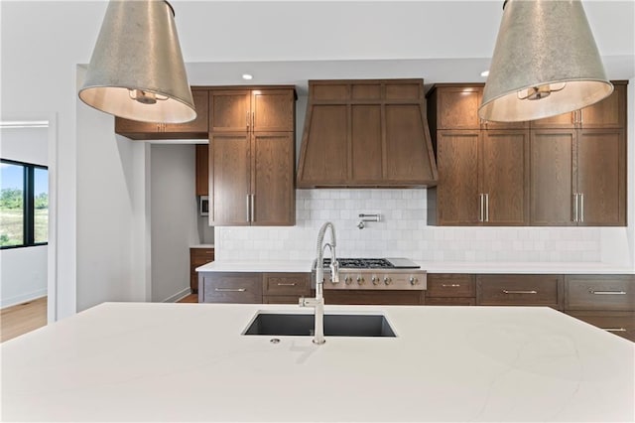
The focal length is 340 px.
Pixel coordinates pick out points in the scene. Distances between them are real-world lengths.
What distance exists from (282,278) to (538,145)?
2598 mm

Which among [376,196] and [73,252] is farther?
[376,196]

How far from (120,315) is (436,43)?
110 inches

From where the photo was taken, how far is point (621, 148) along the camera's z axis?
3080mm

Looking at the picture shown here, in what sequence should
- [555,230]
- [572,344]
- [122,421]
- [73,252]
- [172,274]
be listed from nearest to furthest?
[122,421]
[572,344]
[73,252]
[555,230]
[172,274]

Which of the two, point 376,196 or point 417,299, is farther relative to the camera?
point 376,196

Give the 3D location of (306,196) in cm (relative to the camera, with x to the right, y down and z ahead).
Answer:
(-12, -16, 354)

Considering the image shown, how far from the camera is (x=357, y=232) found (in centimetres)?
352

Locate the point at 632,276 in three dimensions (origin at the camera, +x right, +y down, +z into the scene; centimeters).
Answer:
(261, 54, 286)

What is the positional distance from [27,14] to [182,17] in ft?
4.36

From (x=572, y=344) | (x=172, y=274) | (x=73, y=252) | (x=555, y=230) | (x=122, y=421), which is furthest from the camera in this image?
(x=172, y=274)

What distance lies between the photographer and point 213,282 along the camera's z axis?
301 centimetres

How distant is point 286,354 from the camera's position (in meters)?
1.11

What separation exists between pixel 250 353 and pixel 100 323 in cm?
77

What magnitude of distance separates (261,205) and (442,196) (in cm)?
168

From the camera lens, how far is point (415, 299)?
2.91m

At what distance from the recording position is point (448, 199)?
125 inches

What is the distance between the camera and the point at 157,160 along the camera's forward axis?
4.49 metres

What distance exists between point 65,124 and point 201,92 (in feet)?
3.72

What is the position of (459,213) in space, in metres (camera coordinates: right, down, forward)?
(1.31, 0.02, 3.18)

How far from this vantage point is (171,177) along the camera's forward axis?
4.92m

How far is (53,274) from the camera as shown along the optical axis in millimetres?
2824

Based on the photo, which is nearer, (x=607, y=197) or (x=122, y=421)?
(x=122, y=421)
